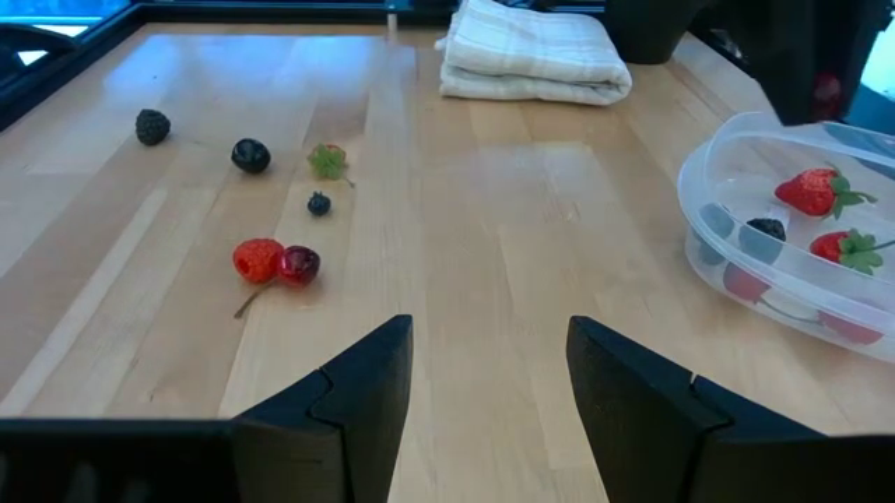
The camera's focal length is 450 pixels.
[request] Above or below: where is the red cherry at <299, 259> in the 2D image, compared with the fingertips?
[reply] above
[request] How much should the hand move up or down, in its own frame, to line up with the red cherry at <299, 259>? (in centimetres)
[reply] down by 2.8
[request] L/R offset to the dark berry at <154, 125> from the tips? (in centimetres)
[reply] left by 23.8
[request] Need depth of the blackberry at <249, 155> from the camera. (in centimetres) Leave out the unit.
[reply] 31.5
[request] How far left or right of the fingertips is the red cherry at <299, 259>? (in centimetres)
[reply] left by 9.1
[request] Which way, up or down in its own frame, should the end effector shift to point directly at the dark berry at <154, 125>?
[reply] up
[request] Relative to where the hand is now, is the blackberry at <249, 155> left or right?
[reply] left
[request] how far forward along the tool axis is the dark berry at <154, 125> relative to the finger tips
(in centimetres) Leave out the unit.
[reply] 25.9
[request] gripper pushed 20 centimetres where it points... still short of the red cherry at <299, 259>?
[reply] no
